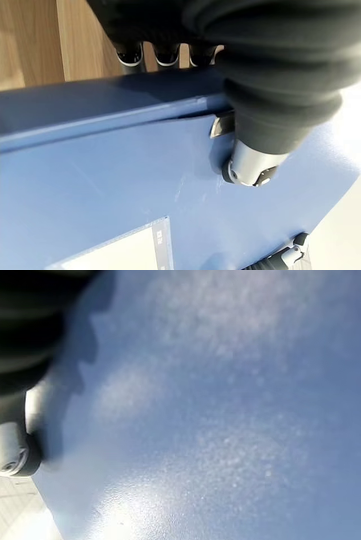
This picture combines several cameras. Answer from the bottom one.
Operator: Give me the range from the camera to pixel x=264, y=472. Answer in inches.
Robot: 2.5 inches
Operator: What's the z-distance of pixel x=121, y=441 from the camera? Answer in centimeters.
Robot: 8.9 centimeters
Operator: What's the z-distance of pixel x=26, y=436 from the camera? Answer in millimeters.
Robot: 81 millimeters
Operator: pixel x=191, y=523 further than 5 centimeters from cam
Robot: yes
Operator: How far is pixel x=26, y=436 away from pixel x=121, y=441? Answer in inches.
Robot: 1.3 inches
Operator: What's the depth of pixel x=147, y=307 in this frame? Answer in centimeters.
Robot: 6.6 centimeters
